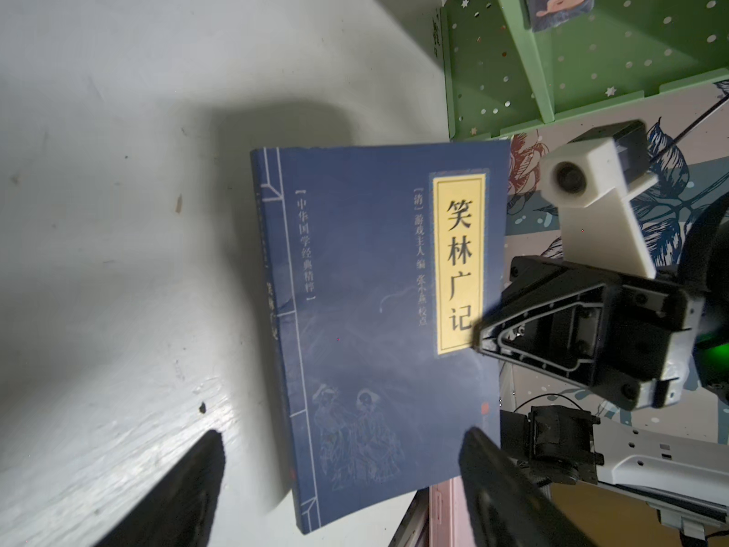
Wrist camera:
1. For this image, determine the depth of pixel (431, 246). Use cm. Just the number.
16.6
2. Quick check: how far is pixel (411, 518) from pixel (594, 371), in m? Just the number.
0.234
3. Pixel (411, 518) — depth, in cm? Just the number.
32.0
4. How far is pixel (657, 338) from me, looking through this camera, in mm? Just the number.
181
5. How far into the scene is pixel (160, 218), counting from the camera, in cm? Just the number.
12.5
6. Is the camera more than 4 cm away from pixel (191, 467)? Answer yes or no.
Yes.
